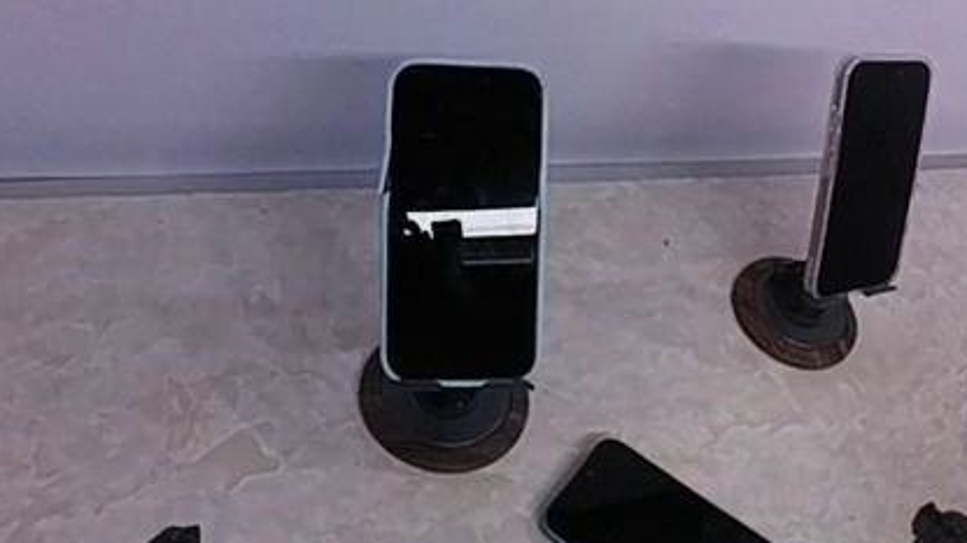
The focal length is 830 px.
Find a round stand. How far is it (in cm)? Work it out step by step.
Location: (795, 329)
Endpoints: (739, 273), (845, 358)
Apparent size = √((845 - 739)² + (358 - 273)²) = 136 px
Real size ≈ 9.4 cm
Depth = focal length · real size / apparent size = 830 · 9.4 / 136 = 57.4 cm
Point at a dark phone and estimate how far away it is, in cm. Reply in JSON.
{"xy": [625, 516], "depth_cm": 40.1}
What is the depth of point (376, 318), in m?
0.471
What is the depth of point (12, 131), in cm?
46.8
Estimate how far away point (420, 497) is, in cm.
39.5
